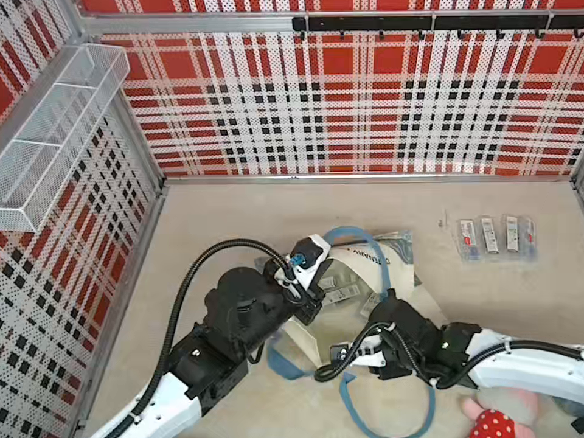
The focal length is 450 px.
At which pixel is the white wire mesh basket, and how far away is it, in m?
(17, 194), 0.694 m
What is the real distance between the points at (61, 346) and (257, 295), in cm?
58.8
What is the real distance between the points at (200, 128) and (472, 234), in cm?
74.4
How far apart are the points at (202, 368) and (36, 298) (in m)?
0.476
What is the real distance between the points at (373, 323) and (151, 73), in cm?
78.3
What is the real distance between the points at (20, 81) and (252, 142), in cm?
52.8
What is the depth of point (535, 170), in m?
1.257
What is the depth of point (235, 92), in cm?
107.3
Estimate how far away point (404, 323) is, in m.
0.641
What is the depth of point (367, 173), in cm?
130.1
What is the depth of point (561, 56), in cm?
100.3
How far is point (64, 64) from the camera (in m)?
0.845
